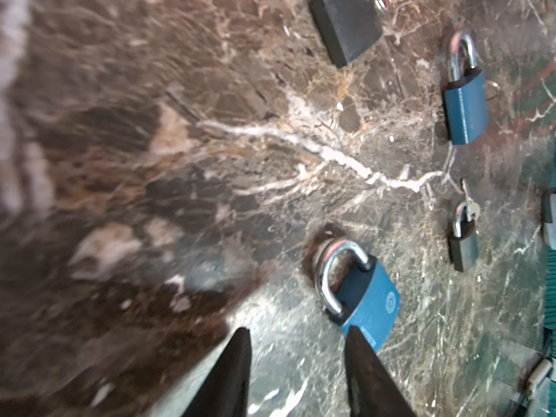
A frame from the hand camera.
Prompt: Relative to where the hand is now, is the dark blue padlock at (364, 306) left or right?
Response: Right

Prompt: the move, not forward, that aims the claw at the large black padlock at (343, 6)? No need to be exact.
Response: Right by 22 mm and up by 101 mm

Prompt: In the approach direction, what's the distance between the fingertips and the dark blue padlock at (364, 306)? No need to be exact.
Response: 29 mm

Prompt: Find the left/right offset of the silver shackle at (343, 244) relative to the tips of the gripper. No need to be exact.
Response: Right by 24 mm

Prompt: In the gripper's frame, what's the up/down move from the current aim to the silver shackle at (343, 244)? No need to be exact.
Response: Up by 10 mm

